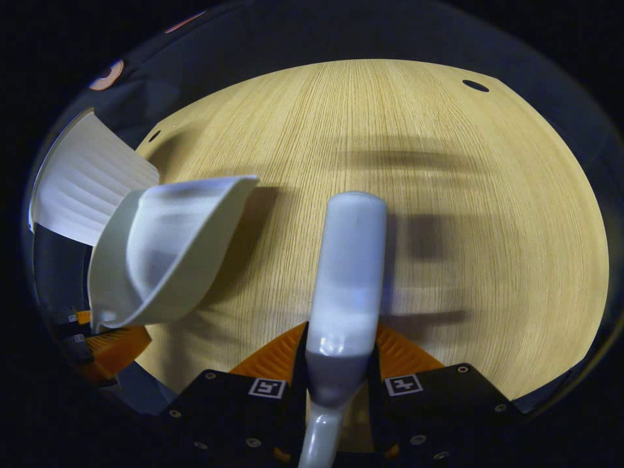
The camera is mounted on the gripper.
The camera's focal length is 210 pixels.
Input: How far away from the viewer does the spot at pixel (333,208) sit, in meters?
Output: 0.116 meters
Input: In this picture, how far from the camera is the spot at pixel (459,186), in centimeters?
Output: 14.6 centimeters
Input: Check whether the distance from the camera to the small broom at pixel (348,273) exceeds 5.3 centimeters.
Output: yes
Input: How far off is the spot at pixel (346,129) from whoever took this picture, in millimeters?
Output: 199 millimeters
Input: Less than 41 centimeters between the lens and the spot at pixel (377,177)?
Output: yes
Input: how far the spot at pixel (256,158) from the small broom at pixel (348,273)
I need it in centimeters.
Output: 18.4 centimeters
